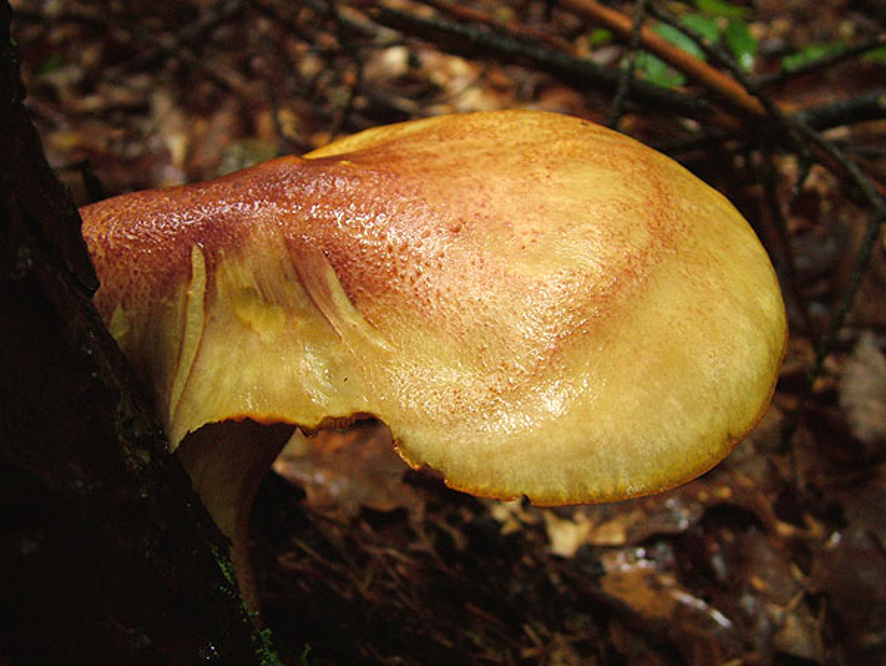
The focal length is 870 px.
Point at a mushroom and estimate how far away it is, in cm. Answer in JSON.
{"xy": [448, 312], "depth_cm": 11.2}
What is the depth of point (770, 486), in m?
0.195
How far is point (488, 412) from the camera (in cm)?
10.8
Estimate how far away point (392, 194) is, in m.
0.118
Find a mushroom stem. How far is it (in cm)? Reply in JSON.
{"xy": [234, 483], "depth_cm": 13.2}
